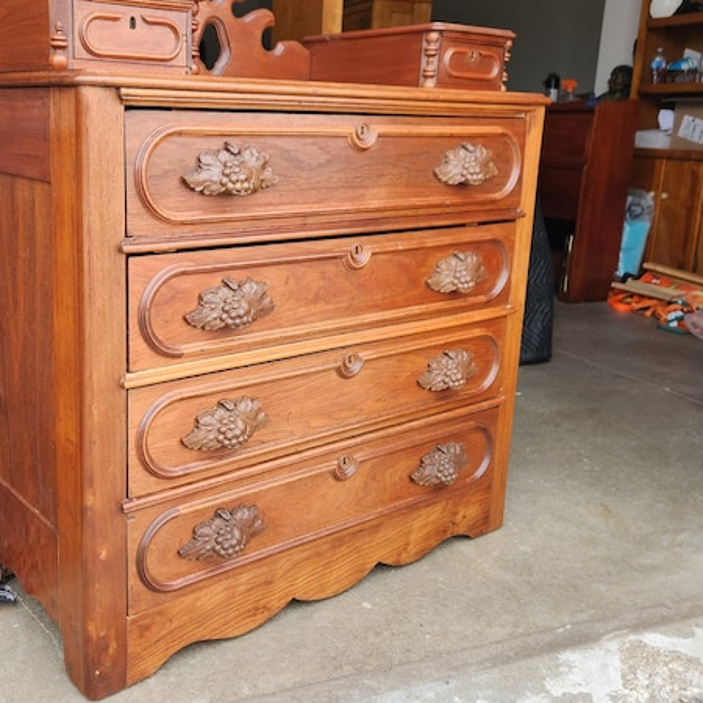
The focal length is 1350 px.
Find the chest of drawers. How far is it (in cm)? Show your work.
Position in the image: (233, 336)
Endpoints: (52, 611), (396, 92)
Apparent span = sqrt((396 - 52)^2 + (611 - 92)^2) = 623 px
Actual span ≈ 107.1 cm
Depth = focal length * actual span / apparent span = 1350 * 107.1 / 623 = 232.1 cm
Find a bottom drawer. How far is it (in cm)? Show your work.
Position in the image: (314, 505)
Endpoints: (130, 564), (502, 452)
Apparent span = sqrt((502 - 130)^2 + (564 - 452)^2) = 388 px
Actual span ≈ 71.0 cm
Depth = focal length * actual span / apparent span = 1350 * 71.0 / 388 = 247.0 cm
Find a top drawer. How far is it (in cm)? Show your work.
Position in the image: (313, 172)
Endpoints: (128, 175), (519, 169)
Apparent span = sqrt((519 - 128)^2 + (175 - 169)^2) = 391 px
Actual span ≈ 66.6 cm
Depth = focal length * actual span / apparent span = 1350 * 66.6 / 391 = 229.9 cm
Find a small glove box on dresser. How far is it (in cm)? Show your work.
Position in the image: (414, 57)
Endpoints: (311, 57), (508, 57)
Apparent span = 508 - 311 = 197 px
Actual span ≈ 37.5 cm
Depth = focal length * actual span / apparent span = 1350 * 37.5 / 197 = 257.0 cm
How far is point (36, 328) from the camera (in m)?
2.26
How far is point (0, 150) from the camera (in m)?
2.28
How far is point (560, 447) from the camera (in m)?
3.38
